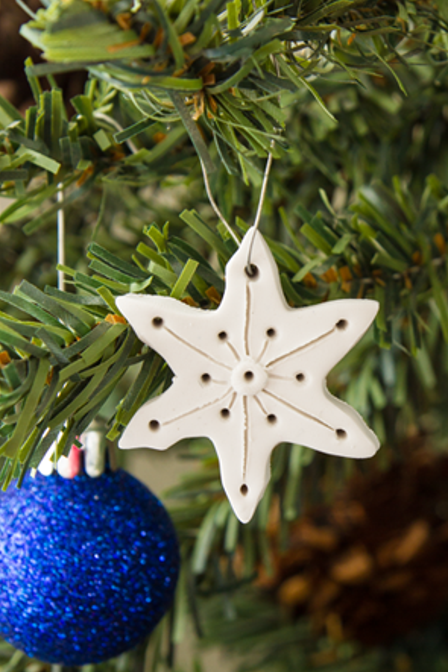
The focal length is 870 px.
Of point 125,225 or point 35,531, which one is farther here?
point 125,225

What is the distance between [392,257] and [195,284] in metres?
0.08

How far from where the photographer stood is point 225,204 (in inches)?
12.0

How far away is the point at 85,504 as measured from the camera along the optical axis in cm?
27

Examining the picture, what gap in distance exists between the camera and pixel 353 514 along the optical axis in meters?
0.52

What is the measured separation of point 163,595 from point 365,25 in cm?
18

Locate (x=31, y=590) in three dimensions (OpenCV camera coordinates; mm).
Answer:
(-58, 77, 260)

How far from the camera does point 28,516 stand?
0.87ft

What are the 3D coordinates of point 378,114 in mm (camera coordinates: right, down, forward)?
(64, -91, 364)

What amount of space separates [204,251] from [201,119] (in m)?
0.19

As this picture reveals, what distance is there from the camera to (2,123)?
0.27 m

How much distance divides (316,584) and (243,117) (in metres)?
0.35

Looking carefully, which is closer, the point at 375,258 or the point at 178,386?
the point at 178,386

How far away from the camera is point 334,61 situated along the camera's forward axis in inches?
9.4

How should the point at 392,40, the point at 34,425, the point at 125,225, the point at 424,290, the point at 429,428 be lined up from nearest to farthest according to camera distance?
1. the point at 34,425
2. the point at 392,40
3. the point at 424,290
4. the point at 125,225
5. the point at 429,428

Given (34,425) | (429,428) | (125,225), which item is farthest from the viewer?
(429,428)

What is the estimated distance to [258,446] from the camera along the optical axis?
249 mm

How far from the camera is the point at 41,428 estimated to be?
0.72 ft

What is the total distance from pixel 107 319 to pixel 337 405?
69 mm

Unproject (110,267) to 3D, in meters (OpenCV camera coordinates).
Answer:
(-0.03, -0.02, 0.24)

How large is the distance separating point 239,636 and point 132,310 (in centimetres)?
33

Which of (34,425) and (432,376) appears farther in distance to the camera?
(432,376)

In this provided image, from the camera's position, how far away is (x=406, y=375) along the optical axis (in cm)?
36
